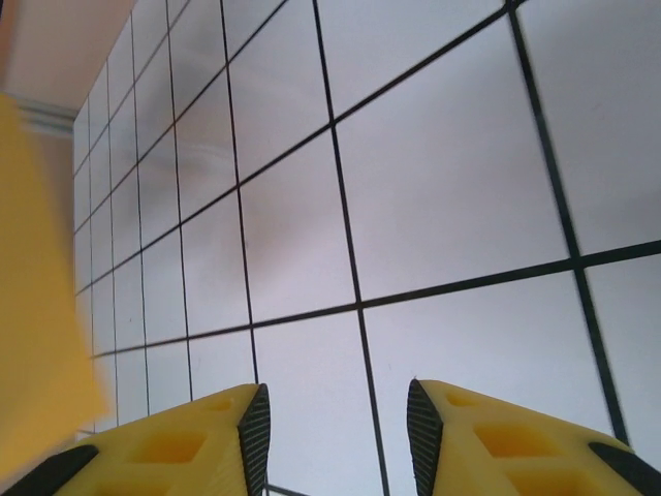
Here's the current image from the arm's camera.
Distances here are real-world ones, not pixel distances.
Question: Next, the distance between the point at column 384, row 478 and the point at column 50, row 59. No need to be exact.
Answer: 706 mm

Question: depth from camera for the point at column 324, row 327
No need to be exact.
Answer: 222 mm

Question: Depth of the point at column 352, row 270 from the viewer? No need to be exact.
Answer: 209 mm

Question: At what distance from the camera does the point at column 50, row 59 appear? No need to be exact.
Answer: 589 mm

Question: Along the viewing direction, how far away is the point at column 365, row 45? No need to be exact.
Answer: 208 mm

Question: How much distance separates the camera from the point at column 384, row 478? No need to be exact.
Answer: 188 mm

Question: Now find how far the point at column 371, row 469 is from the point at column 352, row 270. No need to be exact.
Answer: 96 mm

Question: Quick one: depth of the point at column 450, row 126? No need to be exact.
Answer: 171 mm

